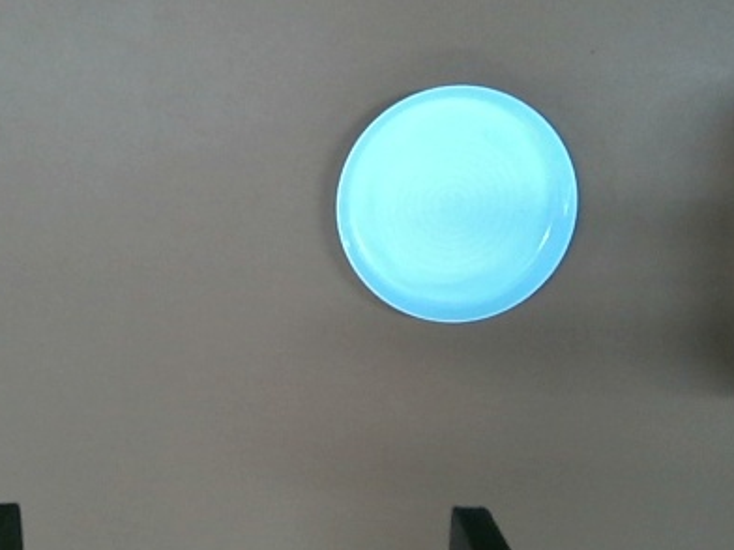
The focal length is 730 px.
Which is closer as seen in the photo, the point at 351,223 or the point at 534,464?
the point at 351,223

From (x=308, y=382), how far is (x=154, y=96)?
0.270 m

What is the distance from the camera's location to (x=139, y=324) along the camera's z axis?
604mm

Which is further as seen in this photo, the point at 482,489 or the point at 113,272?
the point at 482,489

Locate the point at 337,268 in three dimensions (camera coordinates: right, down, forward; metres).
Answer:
(-0.025, -0.005, 0.603)

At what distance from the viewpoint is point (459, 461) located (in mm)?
640

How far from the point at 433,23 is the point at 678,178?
0.230 metres

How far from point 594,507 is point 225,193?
417 mm

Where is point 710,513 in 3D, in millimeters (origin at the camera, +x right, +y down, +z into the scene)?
(294, 206, 660)

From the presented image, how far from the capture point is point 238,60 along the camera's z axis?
568 mm

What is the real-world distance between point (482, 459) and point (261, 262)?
10.04 inches

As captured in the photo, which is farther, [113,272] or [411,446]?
[411,446]

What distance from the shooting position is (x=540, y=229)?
1.954ft

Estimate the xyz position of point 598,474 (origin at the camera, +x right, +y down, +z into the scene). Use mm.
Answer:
(196, 171, 648)

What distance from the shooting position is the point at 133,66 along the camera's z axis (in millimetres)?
564

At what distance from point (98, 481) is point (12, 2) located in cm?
41.5

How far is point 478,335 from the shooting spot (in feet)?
2.034

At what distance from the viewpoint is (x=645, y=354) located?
2.066 feet

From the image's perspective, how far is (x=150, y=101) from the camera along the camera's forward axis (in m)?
0.570

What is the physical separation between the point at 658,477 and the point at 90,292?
511 millimetres

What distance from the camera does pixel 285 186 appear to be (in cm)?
58.8
